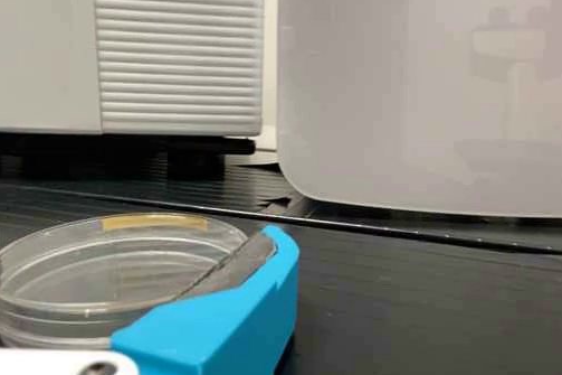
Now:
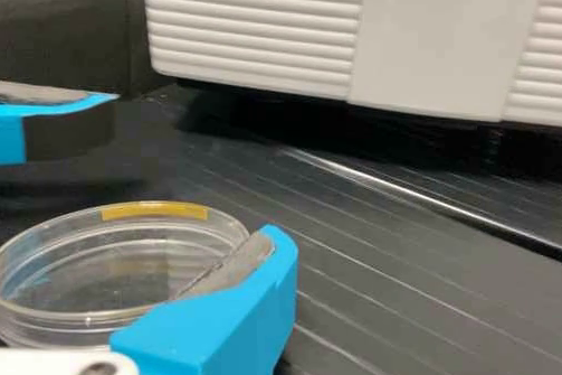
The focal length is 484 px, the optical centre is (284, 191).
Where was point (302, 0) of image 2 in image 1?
out of view
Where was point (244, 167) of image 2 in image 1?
out of view
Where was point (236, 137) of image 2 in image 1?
out of view
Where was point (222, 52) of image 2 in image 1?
out of view
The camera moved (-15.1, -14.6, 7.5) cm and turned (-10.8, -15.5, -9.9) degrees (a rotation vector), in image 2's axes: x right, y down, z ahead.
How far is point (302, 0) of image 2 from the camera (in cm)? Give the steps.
In image 1: out of view, so can't triangulate
Depth ~ 27.1 cm
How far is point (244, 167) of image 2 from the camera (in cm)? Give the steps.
In image 1: out of view, so can't triangulate
Depth ~ 30.1 cm
